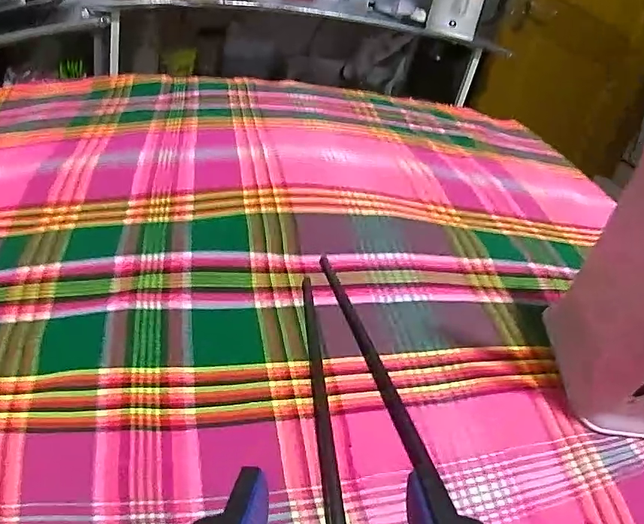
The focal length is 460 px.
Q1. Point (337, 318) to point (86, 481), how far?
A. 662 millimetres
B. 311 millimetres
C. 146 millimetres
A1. C.

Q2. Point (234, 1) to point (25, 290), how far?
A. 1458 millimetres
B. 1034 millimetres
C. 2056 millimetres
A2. B.

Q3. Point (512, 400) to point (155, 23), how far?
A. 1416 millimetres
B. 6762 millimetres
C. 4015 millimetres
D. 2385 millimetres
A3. A.

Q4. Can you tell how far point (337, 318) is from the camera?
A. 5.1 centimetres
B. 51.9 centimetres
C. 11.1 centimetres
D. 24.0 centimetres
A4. D.

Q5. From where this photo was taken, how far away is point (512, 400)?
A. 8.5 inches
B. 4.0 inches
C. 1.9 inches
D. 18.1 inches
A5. A.

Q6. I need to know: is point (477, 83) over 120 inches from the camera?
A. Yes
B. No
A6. B.

